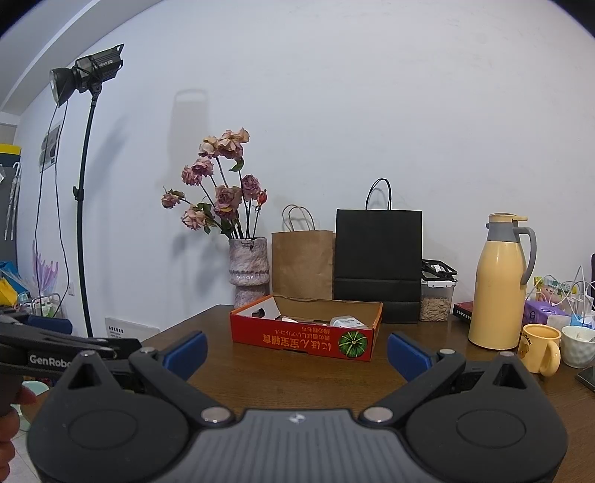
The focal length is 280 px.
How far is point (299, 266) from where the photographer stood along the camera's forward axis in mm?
845

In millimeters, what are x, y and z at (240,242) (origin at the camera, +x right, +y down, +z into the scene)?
(-176, -80, 818)

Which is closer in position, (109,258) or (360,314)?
(360,314)

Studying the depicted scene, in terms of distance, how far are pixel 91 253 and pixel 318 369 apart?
53.11 inches

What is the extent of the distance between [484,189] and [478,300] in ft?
1.435

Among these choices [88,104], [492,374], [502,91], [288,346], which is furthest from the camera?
[88,104]

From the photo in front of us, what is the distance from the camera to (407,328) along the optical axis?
2.280 feet

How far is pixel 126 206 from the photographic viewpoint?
3.511ft

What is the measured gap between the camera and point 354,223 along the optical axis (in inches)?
29.90

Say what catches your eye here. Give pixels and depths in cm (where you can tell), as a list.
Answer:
- white packet (344, 321)
- red cardboard box (303, 340): 55.3 cm
- light stand (80, 209): 72.8 cm
- food container (435, 305): 72.5 cm

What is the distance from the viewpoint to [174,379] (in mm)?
68

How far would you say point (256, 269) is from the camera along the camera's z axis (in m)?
0.833

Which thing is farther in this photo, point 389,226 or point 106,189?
point 106,189

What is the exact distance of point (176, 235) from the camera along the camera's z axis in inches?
40.07

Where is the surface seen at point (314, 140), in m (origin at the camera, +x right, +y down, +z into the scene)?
(0.054, -0.425, 0.851)

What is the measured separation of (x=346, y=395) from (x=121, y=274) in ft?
3.871

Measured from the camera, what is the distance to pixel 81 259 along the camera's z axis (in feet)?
2.474

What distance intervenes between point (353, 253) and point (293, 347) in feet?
1.089
